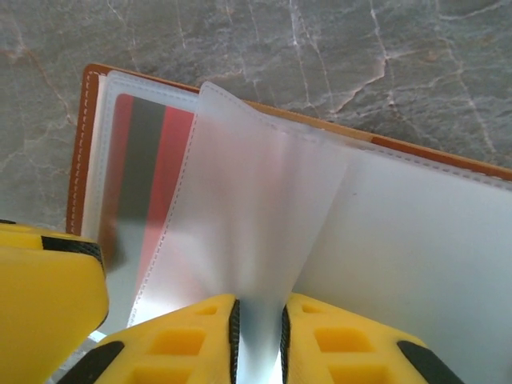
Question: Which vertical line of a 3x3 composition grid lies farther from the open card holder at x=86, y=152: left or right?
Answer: right

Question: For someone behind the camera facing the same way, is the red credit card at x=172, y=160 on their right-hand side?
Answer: no

